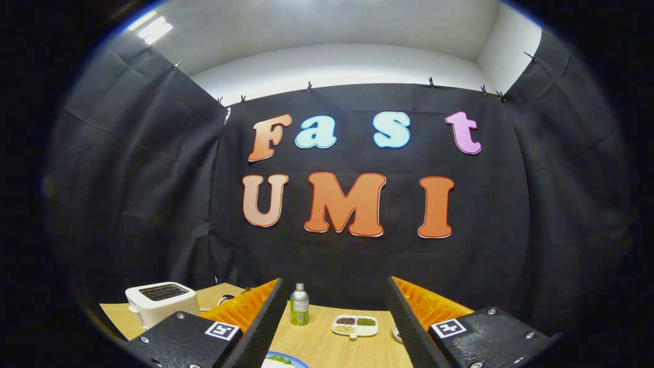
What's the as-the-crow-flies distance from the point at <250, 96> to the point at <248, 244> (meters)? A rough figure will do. 1.37
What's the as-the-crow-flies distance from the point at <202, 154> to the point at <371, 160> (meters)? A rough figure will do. 1.13
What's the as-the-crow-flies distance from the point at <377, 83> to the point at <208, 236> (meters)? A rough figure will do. 1.52
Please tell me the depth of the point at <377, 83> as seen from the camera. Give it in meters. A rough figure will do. 1.09
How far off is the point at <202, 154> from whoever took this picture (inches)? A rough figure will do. 48
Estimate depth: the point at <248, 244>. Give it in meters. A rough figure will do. 1.05
